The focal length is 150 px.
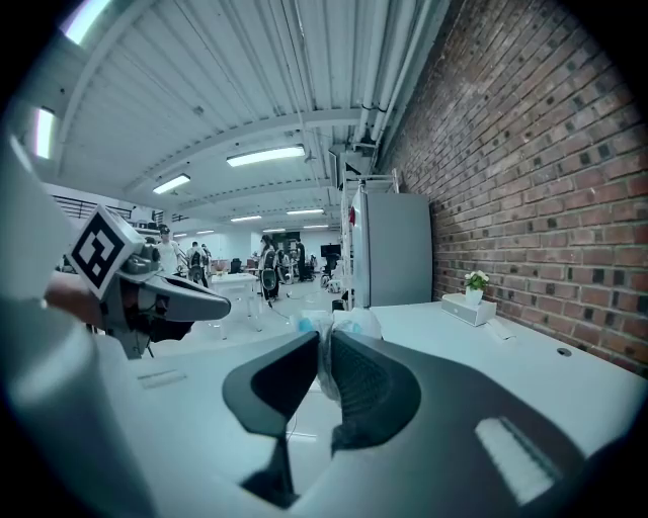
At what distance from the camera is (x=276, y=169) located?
284.5 centimetres

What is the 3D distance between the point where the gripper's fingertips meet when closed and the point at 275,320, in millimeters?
2538

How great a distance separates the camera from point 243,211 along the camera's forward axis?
3.75 meters

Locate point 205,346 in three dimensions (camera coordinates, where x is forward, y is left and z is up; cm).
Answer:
(138.7, 148.0, -106.8)

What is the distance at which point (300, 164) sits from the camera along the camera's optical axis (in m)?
2.74

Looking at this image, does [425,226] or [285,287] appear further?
[285,287]

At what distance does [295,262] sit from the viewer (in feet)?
12.85

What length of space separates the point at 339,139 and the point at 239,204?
3134 millimetres

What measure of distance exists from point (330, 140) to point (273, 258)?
2.37 m

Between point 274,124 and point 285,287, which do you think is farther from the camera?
point 285,287

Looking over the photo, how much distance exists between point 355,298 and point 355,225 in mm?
648

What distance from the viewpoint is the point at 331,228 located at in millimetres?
3964

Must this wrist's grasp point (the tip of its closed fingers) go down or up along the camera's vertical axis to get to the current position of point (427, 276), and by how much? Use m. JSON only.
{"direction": "down", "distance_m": 0.086}

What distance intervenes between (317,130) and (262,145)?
0.92 m

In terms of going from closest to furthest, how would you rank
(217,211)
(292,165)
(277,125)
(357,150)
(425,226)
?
1. (425,226)
2. (277,125)
3. (357,150)
4. (292,165)
5. (217,211)

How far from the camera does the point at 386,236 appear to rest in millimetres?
1006

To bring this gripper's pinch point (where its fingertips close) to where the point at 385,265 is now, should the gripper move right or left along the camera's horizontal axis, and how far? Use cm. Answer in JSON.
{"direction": "right", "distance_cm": 39.5}

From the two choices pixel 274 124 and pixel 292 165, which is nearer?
pixel 274 124

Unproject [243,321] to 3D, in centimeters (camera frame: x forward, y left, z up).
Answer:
(218.5, 137.2, -102.9)

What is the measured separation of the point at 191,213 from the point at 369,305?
5.49 metres

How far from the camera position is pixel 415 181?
1218 mm

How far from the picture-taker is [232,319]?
2214mm

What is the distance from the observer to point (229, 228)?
3.84m

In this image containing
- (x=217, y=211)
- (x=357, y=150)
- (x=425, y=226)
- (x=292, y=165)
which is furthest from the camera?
(x=217, y=211)

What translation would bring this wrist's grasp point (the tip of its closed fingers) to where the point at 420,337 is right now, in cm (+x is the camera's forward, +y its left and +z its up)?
(38.0, -35.3, -24.7)

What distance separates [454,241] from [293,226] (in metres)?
3.57

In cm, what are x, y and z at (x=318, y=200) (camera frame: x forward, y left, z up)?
(373.6, 25.4, 144.3)
